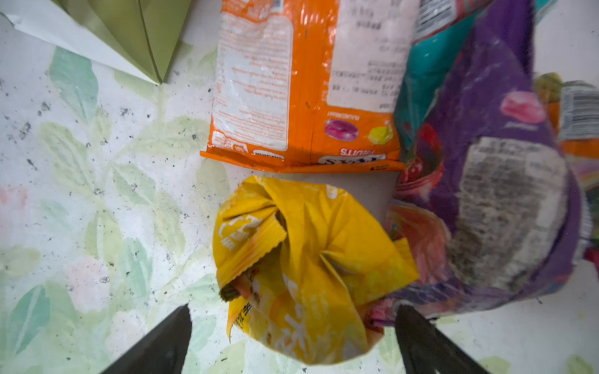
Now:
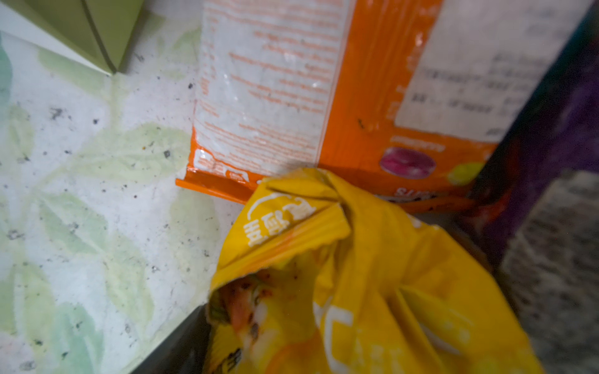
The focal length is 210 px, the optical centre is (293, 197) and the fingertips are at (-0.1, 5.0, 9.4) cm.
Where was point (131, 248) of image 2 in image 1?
[170, 201]
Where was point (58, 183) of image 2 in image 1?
[125, 157]
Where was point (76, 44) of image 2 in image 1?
[143, 66]
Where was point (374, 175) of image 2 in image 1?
[324, 139]
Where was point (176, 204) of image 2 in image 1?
[200, 171]
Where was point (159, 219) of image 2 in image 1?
[189, 181]
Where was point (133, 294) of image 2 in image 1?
[171, 233]
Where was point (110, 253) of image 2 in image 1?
[157, 204]
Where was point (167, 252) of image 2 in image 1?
[194, 204]
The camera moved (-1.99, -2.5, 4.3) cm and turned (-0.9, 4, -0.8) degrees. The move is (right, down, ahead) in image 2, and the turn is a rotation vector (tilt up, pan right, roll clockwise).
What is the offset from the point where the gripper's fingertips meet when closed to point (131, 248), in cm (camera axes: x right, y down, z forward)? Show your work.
Same point in image 1: (170, 201)
Lens distortion: small
Without the rotation = (170, 201) rotated by (0.9, -4, 0.8) degrees = (149, 196)
Parallax in y = 196 - 248 = -52 px
Pixels from centre = 196 - 197 = -1 px
Depth = (focal length × move down - pixels from centre × move ahead) / parallax = (210 × (-2.5) - (-1) × 4.3) / (-52) = (-525 - (-4.3)) / (-52) = -520.7 / (-52) = 10.0 cm
Right of the camera ≈ -7.8 cm
Down from the camera ≈ 2.2 cm
Offset = (right, down, depth) - fingertips = (-7.8, 2.2, 10.0) - (-0.1, 5.0, 9.4) = (-7.7, -2.8, 0.6) cm
Would closing now pinch that exact spot? no
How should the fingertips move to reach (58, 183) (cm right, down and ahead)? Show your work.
Same point in image 1: (125, 157)
Lens distortion: small
Without the rotation = (125, 157) rotated by (0.9, -4, 0.8) degrees = (100, 148)
Parallax in x = 100 - 58 = 42 px
Pixels from centre = 100 - 293 = -193 px
Depth = (focal length × move right - pixels from centre × move ahead) / parallax = (210 × (-1.99) - (-193) × 4.3) / 42 = (-417.9 - (-829.9)) / 42 = 412 / 42 = 9.8 cm
Right of the camera = (x - centre x) × depth / focal length = (58 - 293) × 9.8 / 210 = -11.0 cm
Down from the camera = (y - centre y) × depth / focal length = (183 - 197) × 9.8 / 210 = -0.7 cm
Offset = (right, down, depth) - fingertips = (-11.0, -0.7, 9.8) - (-0.1, 5.0, 9.4) = (-10.9, -5.7, 0.4) cm
Would closing now pinch that exact spot? no
